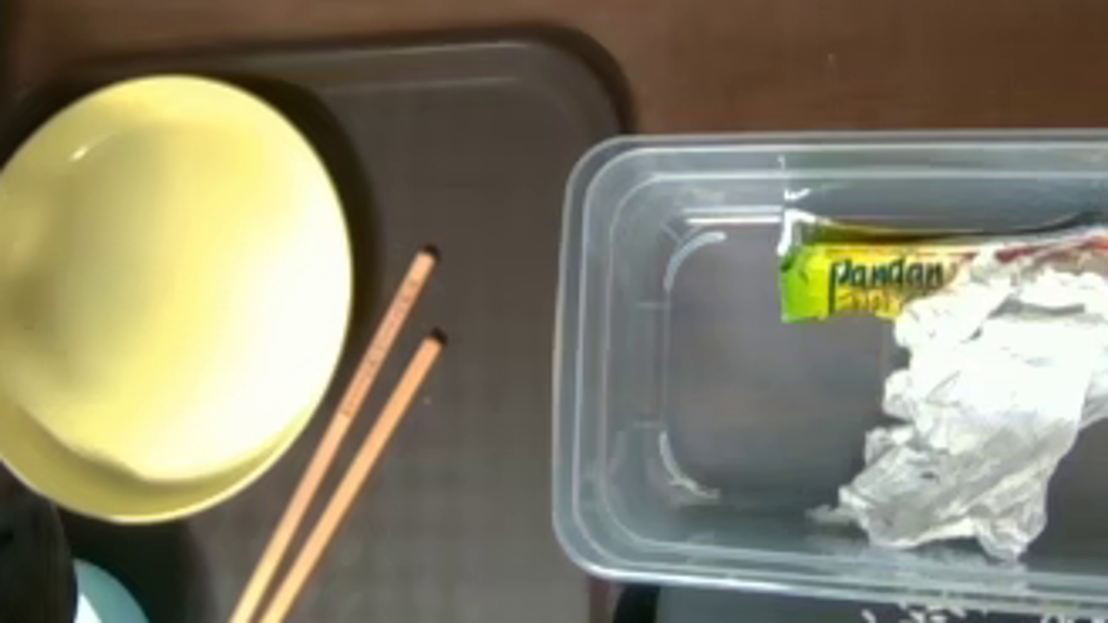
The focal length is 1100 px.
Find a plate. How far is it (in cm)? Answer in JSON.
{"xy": [153, 281], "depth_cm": 47.8}
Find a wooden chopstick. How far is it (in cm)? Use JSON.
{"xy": [422, 264], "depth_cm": 45.2}
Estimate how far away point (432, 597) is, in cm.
42.8
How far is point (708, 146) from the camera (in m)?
0.336
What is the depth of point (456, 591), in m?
0.426
